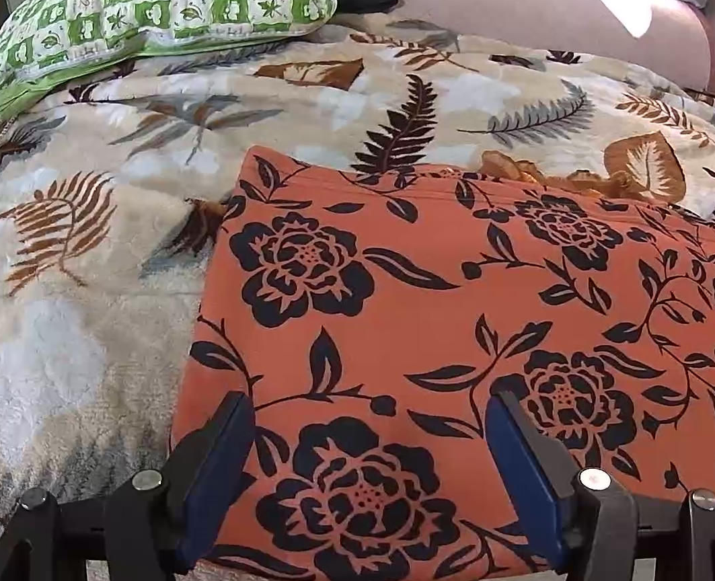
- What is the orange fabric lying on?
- A beige leaf-patterned blanket
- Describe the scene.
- A piece of orange fabric with dark floral prints lies on a beige blanket decorated with brown and grey leaves. A green and white patterned item, which looks like a pillow, sits at the upper left. Two gripper fingers with blue pads reach in from the bottom of the view.
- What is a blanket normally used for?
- It is used to keep someone warm, especially in bed.
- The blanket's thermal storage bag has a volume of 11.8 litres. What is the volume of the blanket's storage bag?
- 11.8 litres
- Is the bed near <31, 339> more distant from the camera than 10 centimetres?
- Yes.
